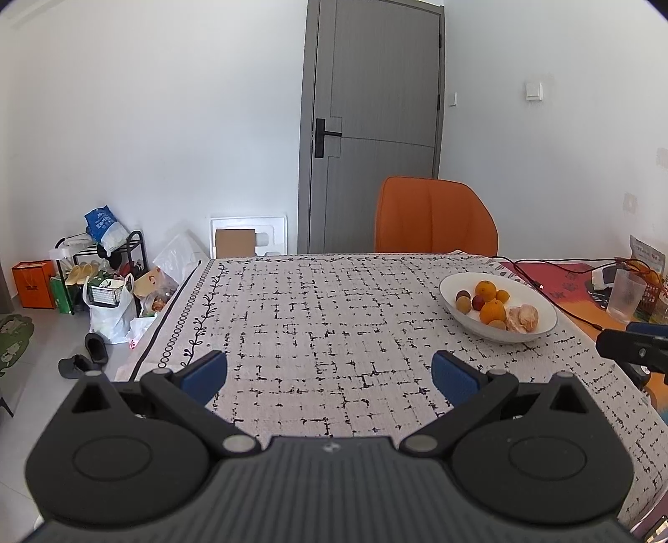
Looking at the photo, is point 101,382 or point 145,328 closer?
point 101,382

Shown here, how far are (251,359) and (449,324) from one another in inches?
11.24

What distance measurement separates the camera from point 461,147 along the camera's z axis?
1.56 m

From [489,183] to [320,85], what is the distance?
107.6 centimetres

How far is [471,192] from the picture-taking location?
1.01 meters

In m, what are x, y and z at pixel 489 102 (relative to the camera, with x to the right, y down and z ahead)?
(0.800, -0.892, 1.240)

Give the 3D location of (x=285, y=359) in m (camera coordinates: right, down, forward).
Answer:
(-0.055, 0.095, 0.357)

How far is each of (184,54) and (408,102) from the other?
1.40 metres

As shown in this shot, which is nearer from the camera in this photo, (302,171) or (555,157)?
(555,157)

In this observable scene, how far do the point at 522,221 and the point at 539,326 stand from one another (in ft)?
3.18

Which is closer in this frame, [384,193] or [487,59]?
[384,193]

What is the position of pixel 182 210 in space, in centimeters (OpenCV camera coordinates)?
(-90.6, -41.3, 170.2)

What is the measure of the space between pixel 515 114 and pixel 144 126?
1.99 metres

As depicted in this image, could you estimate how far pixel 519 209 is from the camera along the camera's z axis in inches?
46.18

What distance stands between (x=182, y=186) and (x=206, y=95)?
55.8 cm

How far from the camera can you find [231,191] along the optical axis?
1.72 m

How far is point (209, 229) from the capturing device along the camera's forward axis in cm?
176.9

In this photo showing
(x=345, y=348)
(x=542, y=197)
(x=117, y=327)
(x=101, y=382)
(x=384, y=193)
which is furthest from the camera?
(x=117, y=327)

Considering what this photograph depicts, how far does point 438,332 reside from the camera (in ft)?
1.38

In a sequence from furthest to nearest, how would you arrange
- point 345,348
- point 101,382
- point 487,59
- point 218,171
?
1. point 218,171
2. point 487,59
3. point 345,348
4. point 101,382

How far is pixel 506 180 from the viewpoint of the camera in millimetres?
1232

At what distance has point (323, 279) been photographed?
0.56 m

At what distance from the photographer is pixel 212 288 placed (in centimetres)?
51.0
